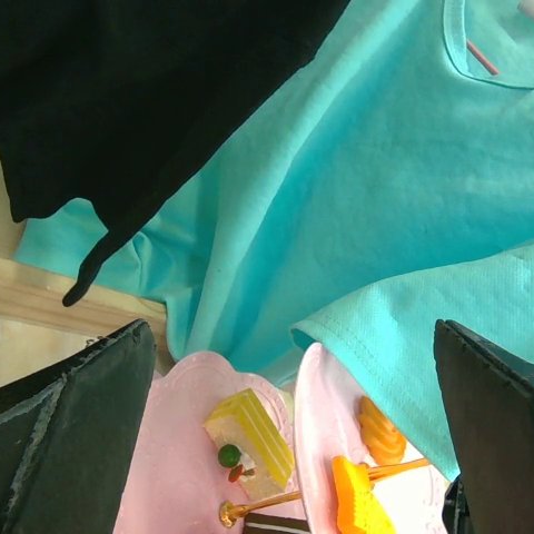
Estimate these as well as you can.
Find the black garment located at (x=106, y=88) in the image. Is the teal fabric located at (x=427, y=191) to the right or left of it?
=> Right
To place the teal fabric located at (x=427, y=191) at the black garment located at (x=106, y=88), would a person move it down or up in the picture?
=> Up
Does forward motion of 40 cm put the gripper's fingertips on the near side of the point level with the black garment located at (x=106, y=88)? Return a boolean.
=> False
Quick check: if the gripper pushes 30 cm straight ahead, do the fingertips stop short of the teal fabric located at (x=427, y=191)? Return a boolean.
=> False
